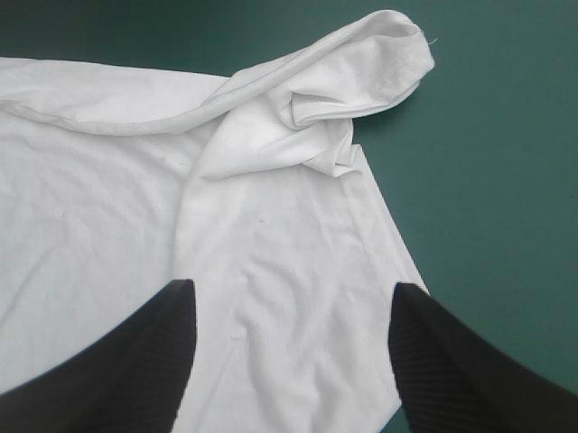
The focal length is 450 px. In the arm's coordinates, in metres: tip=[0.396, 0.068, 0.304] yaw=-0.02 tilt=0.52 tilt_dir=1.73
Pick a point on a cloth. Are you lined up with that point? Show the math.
Cloth: pixel (145, 178)
Where the gripper would land: (317, 282)
Offset right in the picture: about -0.138 m
Offset up in the picture: about 0.079 m
Picture right, in the arm's axes = (cos(yaw), sin(yaw)) = (cos(-0.02), sin(-0.02)) = (1.000, -0.020)
Picture up, in the arm's axes = (-sin(yaw), cos(yaw)) = (0.020, 1.000)
Move = offset right * picture right + offset up * picture up = -0.138 * (1.000, -0.020) + 0.079 * (0.020, 1.000) = (-0.136, 0.082) m
Target = tip + move = (0.396, 0.068) + (-0.136, 0.082) = (0.260, 0.150) m
Length of the move = sqrt((-0.136)^2 + 0.082^2) = 0.159 m
Lined up (within 0.02 m)? 0.159 >= 0.02, so no
